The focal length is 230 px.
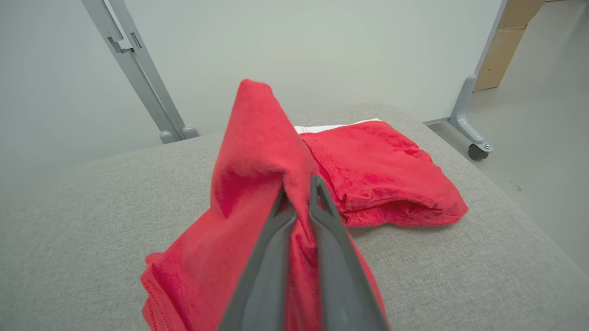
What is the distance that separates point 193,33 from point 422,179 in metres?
0.57

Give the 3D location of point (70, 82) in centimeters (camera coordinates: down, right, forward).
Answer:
(-20.3, -55.4, 53.5)

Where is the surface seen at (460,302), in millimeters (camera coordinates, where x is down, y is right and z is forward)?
(118, 142, 187)

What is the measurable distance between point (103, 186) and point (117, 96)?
381mm

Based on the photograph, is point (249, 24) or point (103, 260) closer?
point (103, 260)

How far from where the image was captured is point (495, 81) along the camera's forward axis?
3.696 feet

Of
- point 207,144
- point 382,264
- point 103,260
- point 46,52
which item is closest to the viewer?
point 382,264

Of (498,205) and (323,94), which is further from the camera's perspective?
(323,94)

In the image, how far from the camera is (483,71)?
106.3 centimetres

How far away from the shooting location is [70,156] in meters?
0.66

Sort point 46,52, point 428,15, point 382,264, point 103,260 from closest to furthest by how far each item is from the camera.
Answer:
point 382,264, point 103,260, point 46,52, point 428,15

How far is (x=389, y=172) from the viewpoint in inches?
9.26

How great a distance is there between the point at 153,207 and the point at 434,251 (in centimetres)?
32.2

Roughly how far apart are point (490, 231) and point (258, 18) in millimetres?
591

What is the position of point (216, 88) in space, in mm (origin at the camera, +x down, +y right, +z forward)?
(-209, -212, 620)

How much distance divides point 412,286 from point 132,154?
0.45 meters

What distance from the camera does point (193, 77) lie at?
590 millimetres

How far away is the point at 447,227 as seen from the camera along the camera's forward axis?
0.24 meters

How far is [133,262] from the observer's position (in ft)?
0.76

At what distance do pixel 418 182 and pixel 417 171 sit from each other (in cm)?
2.2

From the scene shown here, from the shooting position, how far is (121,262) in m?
0.23

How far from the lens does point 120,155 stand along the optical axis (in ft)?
1.30

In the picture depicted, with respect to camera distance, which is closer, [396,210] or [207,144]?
[396,210]
